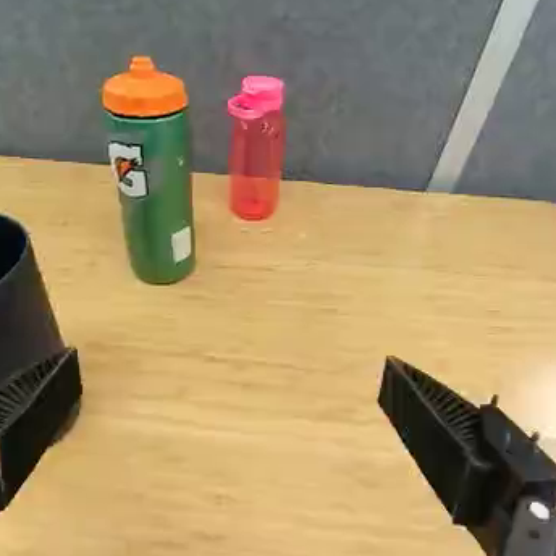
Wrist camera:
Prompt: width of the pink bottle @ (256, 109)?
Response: 66 mm

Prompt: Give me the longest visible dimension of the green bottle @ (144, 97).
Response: 222 mm

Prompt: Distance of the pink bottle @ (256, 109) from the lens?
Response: 439 mm

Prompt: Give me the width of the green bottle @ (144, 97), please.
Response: 69 mm

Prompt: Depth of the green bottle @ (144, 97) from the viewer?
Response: 307 mm

